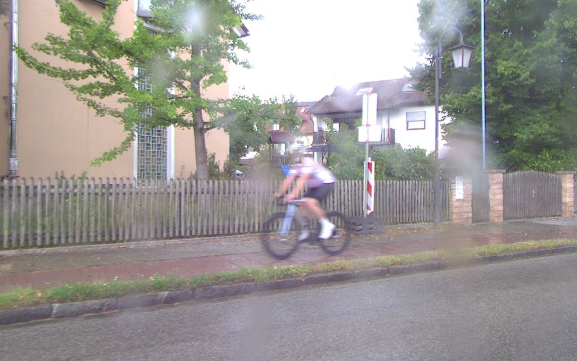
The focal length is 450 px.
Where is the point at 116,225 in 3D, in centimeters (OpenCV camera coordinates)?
(-283, 70, 725)

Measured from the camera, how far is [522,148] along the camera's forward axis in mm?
16913

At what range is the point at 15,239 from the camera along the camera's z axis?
6.49 metres

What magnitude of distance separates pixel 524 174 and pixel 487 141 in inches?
111

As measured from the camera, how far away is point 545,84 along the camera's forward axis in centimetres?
1450

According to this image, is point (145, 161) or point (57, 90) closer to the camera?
point (57, 90)

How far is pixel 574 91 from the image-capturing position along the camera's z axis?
686 inches

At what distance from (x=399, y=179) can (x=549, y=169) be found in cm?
744

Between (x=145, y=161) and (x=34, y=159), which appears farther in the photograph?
(x=145, y=161)

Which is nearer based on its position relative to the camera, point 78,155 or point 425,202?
point 425,202

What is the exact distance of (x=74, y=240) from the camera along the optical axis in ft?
22.8

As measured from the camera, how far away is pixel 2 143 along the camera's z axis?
11585mm

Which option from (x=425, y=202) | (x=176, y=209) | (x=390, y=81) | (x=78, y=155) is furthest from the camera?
(x=390, y=81)

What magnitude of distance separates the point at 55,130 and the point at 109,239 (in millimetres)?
7174

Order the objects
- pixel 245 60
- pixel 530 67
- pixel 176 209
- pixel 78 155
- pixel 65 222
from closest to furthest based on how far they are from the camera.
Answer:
pixel 65 222 → pixel 176 209 → pixel 245 60 → pixel 78 155 → pixel 530 67

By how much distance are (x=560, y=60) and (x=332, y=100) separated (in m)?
24.3

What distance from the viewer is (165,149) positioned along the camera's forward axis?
16480 mm

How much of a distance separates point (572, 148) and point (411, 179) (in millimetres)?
8638

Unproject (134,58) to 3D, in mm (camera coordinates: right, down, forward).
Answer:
(-2911, -2208, 8273)

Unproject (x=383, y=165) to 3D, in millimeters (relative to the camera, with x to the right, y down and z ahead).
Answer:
(2434, -369, 11829)

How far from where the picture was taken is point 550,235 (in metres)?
9.64

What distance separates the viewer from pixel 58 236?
6.78m

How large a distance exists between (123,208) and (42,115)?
641cm
